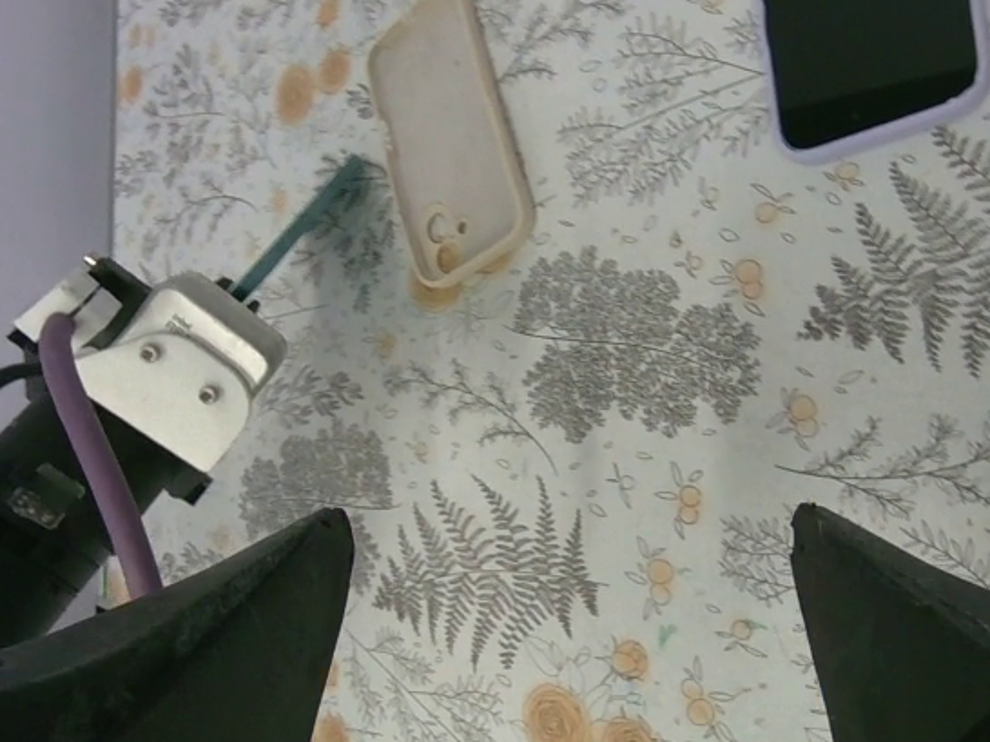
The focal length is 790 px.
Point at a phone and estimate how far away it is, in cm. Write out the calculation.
Position in the image: (878, 49)
Endpoints: (771, 76), (989, 55)
Span in pixels = sqrt((989 - 771)**2 + (76 - 55)**2) = 219 px
True span ~ 7.5 cm
Depth = focal length * true span / span in pixels = 790 * 7.5 / 219 = 27.1 cm
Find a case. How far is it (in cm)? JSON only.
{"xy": [456, 167], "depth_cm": 40.7}
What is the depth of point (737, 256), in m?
0.32
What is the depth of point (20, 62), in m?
0.67
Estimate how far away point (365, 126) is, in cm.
45.5
